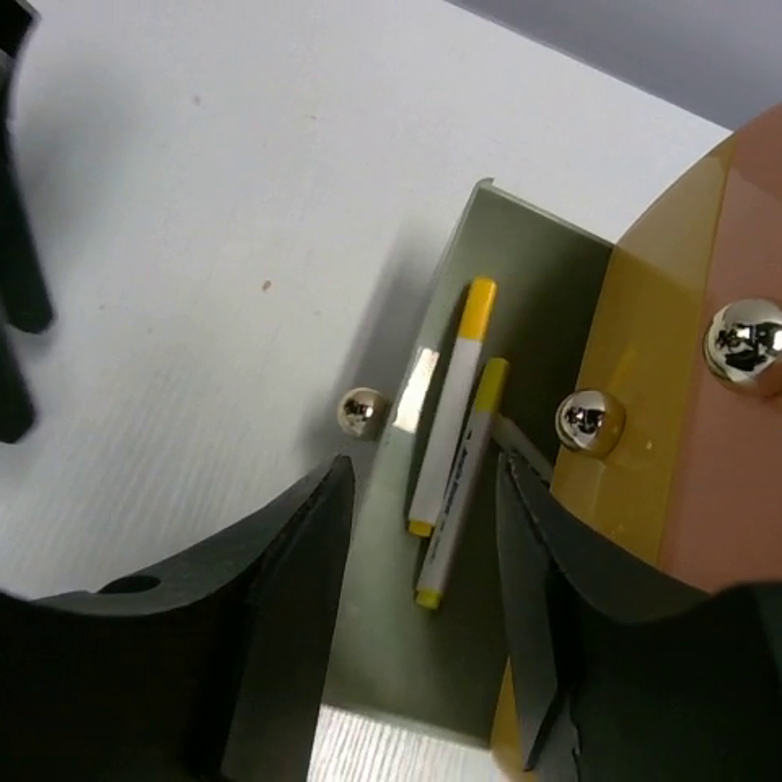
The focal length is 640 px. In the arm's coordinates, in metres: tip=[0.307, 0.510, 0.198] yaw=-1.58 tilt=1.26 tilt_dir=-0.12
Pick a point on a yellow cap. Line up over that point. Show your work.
Yellow cap: pixel (484, 289)
Spot straight below the gripper: (324, 554)
Error right in the picture ≈ 0.049 m
Error up in the picture ≈ 0.103 m
Picture right, in the arm's axes = (cos(yaw), sin(yaw)) = (cos(-1.58), sin(-1.58)) = (-0.009, -1.000)
Picture up, in the arm's axes = (-sin(yaw), cos(yaw)) = (1.000, -0.009)
Move = error right × picture right + error up × picture up = 0.049 × (-0.009, -1.000) + 0.103 × (1.000, -0.009) = (0.103, -0.050) m
Target = tip + move = (0.307, 0.510) + (0.103, -0.050) = (0.410, 0.460) m
Length of the move = √(0.103² + (-0.050)²) = 0.114 m
Lined up before the move (within 0.02 m)? 0.114 ≥ 0.02, so no
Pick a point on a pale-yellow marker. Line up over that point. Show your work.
Pale-yellow marker: pixel (466, 471)
Spot straight below the gripper: (324, 554)
Error right in the picture ≈ 0.056 m
Error up in the picture ≈ 0.035 m
Picture right, in the arm's axes = (cos(yaw), sin(yaw)) = (cos(-1.58), sin(-1.58)) = (-0.009, -1.000)
Picture up, in the arm's axes = (-sin(yaw), cos(yaw)) = (1.000, -0.009)
Move = error right × picture right + error up × picture up = 0.056 × (-0.009, -1.000) + 0.035 × (1.000, -0.009) = (0.034, -0.056) m
Target = tip + move = (0.307, 0.510) + (0.034, -0.056) = (0.341, 0.454) m
Length of the move = √(0.034² + (-0.056)²) = 0.066 m
Lined up before the move (within 0.02 m)? 0.066 ≥ 0.02, so no
